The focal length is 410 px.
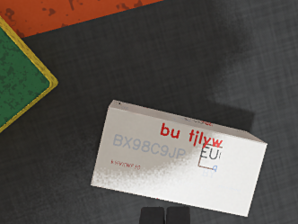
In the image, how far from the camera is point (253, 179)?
0.243m

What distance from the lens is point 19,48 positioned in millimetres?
252

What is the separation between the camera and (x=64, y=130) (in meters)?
0.287

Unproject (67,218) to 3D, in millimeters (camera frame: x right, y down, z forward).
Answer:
(-57, 75, 293)

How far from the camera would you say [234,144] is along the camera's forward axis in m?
0.241

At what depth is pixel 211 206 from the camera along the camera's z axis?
0.244m

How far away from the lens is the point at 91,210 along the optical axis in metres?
0.293

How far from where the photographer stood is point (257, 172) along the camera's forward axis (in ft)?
0.797

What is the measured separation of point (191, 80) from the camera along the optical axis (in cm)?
28.5

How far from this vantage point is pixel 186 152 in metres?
0.240

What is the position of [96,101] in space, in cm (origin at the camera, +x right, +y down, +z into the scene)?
(-3.6, -0.7, 28.5)
